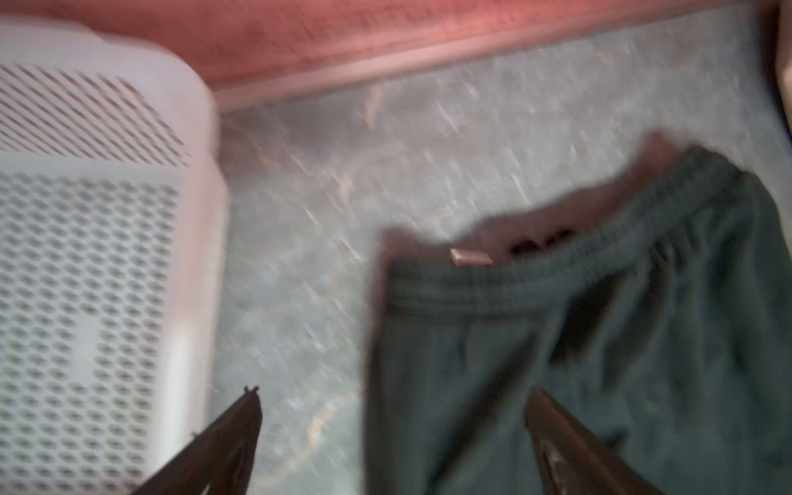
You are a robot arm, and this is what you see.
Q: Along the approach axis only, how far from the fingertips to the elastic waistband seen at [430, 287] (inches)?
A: 5.2 inches along the approach axis.
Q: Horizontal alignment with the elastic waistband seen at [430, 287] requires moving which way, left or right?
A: It's right for the elastic waistband seen at [430, 287].
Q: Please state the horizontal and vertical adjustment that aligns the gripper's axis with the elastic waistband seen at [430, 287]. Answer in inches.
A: Shift 1.3 inches to the right and 1.8 inches down.
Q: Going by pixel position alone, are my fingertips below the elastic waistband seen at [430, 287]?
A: Yes.
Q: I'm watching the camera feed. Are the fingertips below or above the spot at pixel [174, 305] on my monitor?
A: The fingertips appear below the spot at pixel [174, 305] in the picture.
